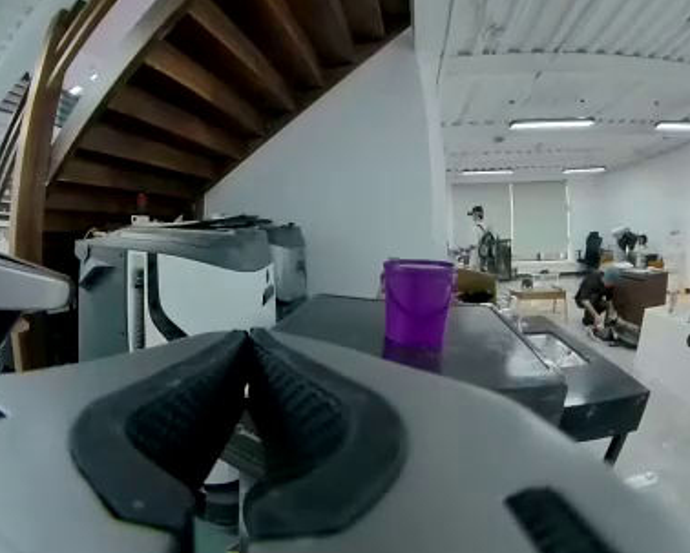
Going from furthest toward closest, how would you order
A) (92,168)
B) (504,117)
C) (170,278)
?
(504,117) → (92,168) → (170,278)

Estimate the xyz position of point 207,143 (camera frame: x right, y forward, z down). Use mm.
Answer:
(-853, 1451, -833)

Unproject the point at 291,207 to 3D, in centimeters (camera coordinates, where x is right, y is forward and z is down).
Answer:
(-37.5, 192.6, -49.2)

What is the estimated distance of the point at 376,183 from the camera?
184.5 centimetres

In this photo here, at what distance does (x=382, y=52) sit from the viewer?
1624mm

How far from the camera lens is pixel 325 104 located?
1.737 meters

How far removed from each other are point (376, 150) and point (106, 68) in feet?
5.513

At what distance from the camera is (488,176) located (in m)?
5.607

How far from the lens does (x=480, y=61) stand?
2.050 metres

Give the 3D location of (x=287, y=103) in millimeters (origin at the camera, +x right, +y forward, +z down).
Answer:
(-336, 1595, -1163)

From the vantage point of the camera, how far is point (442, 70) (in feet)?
6.445

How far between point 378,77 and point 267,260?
5.247 ft

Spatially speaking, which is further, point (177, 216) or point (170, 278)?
point (177, 216)

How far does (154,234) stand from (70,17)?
1.526 m

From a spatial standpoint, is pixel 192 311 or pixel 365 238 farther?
pixel 365 238

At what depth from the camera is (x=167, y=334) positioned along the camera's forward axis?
70.5cm

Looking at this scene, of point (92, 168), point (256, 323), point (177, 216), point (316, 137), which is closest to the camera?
point (256, 323)

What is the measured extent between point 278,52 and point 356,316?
1430 millimetres

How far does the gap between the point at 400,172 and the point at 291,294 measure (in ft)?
3.540

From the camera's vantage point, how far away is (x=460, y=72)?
6.892 feet

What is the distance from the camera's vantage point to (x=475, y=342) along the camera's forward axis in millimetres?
668

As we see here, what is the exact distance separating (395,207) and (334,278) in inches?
25.33

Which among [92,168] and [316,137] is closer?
[92,168]
